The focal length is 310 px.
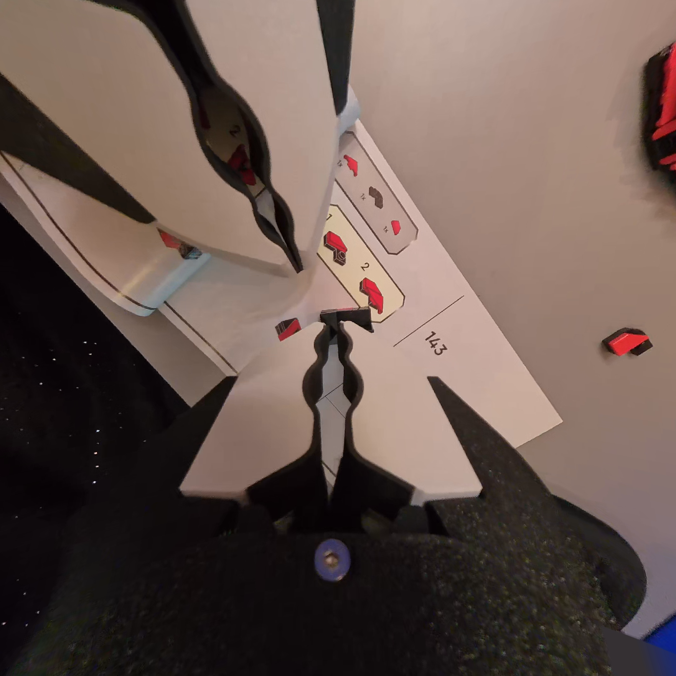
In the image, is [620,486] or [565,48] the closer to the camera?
[565,48]

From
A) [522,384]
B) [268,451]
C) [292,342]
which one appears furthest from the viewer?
[522,384]

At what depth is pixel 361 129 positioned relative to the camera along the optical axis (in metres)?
0.132

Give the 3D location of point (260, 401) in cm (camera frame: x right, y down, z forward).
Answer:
(-2.2, 1.8, 8.5)

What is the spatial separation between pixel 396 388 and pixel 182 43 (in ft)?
0.318

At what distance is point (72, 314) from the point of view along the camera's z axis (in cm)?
17.2

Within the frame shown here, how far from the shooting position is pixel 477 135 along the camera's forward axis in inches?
5.22

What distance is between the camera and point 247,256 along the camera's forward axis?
4.07 inches

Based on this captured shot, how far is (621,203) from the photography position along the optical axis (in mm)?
138

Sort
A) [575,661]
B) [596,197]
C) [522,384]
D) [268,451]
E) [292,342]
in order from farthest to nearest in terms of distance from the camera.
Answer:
[522,384] → [596,197] → [292,342] → [268,451] → [575,661]

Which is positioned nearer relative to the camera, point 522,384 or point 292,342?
point 292,342

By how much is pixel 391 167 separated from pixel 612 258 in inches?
4.34

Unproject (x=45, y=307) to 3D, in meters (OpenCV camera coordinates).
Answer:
(-0.162, -0.016, 0.172)

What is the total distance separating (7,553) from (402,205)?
26.1 cm

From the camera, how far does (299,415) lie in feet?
0.265

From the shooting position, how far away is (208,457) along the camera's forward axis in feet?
0.227

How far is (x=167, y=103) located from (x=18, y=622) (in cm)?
25.0

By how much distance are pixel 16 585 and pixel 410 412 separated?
0.226 meters

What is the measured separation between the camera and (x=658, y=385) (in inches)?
6.30

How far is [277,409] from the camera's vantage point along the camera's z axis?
0.083 m

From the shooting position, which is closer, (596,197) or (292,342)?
(292,342)

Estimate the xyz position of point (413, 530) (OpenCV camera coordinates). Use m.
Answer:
(0.014, 0.036, 0.056)

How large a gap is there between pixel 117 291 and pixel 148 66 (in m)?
0.093
